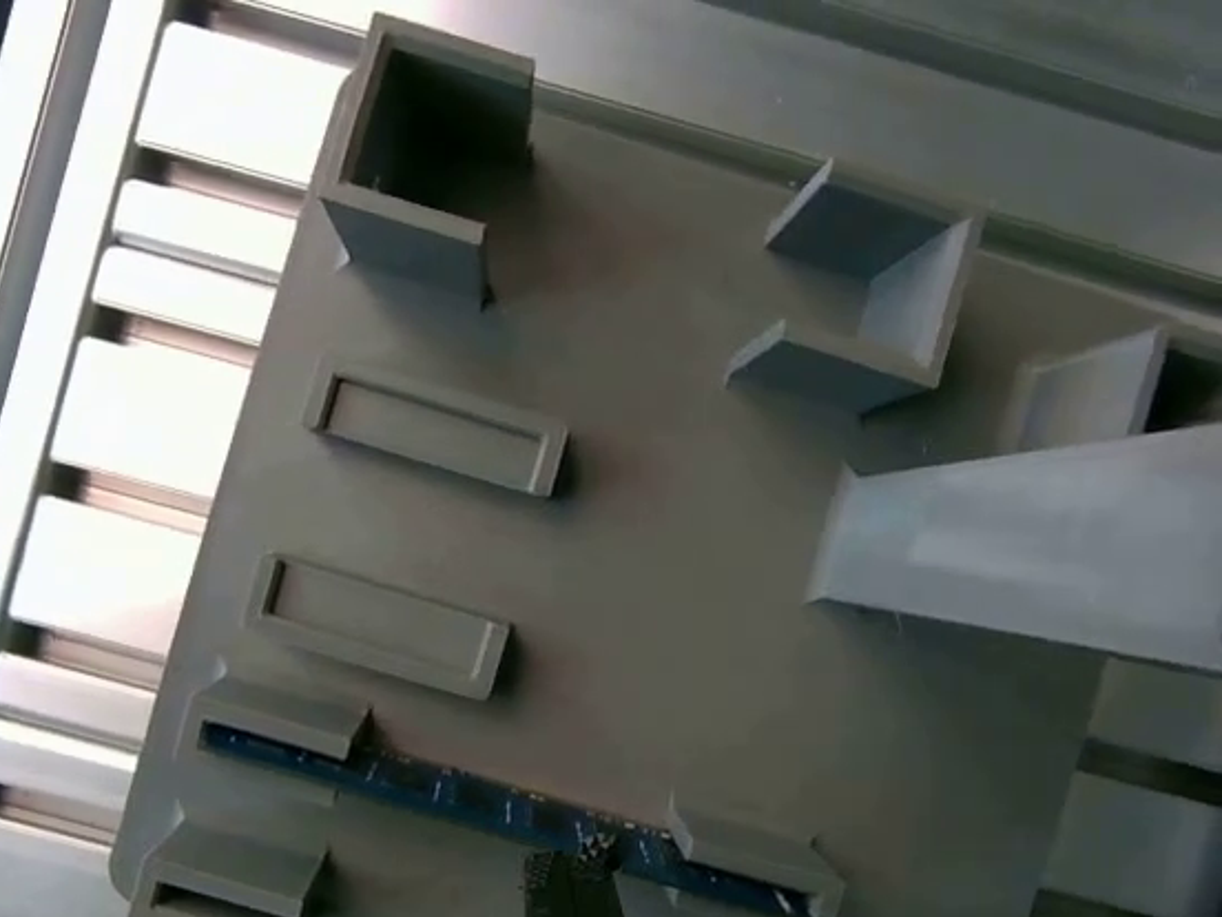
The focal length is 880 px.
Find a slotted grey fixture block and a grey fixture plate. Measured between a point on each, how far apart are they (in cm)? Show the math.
Slotted grey fixture block: at (897, 244), depth ≈ 18.6 cm
Grey fixture plate: at (671, 665), depth ≈ 20.9 cm
Offset across the image ≈ 10.3 cm
Depth offset = 20.9 - 18.6 = 2.3 cm
Total distance = √(offset across the image² + depth offset²) = √(10.3² + 2.3²) = 10.6 cm
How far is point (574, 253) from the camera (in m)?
0.207
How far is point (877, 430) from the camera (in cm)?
20.9
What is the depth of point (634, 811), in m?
0.209
